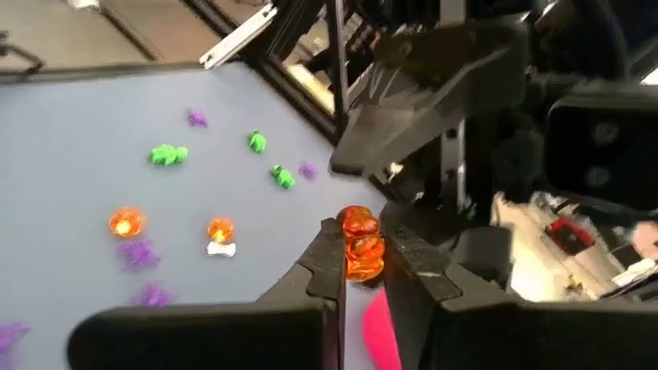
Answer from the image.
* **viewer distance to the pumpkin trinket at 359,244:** 10 centimeters
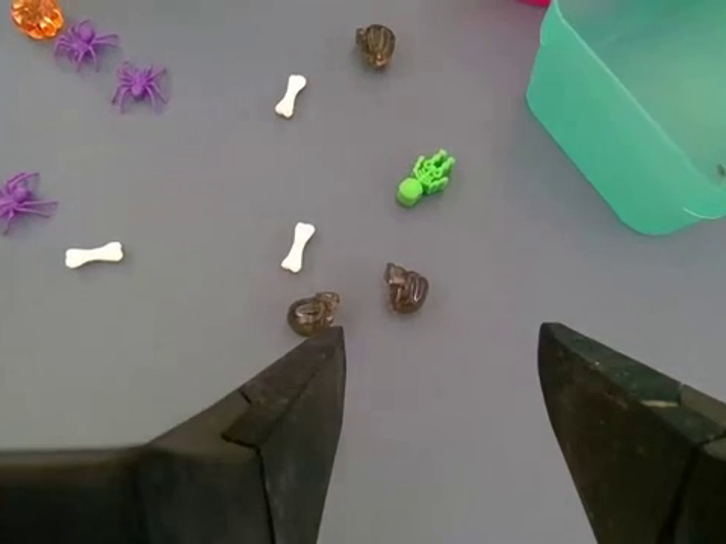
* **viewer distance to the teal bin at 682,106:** 27 centimeters
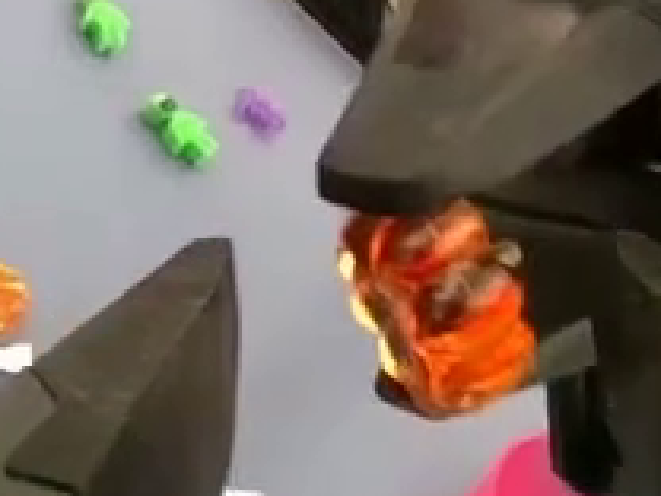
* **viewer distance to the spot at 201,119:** 46 centimeters
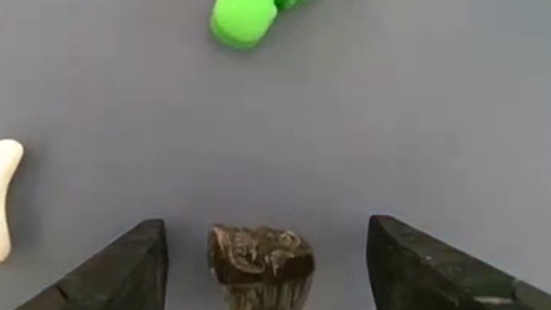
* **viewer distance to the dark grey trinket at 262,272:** 10 centimeters
